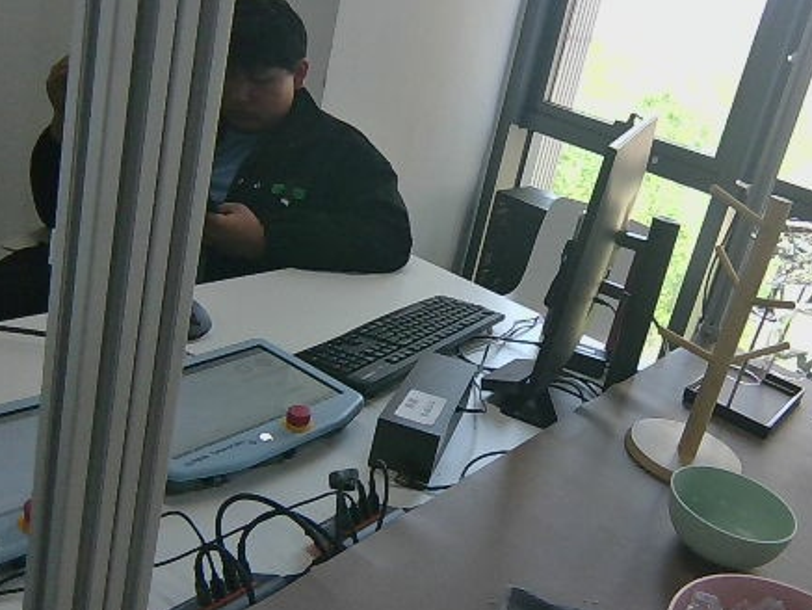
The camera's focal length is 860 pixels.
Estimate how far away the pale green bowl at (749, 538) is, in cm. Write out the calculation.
Real size: about 12.8 cm
Opposite edges: (671, 490), (785, 548)
Size in pixels = sqrt((785 - 671)^2 + (548 - 490)^2) = 128 px
Distance = focal length * real size / size in pixels = 860 * 12.8 / 128 = 86.0 cm
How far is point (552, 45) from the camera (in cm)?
316.7
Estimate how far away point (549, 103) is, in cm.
321.9
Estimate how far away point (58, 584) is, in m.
0.45
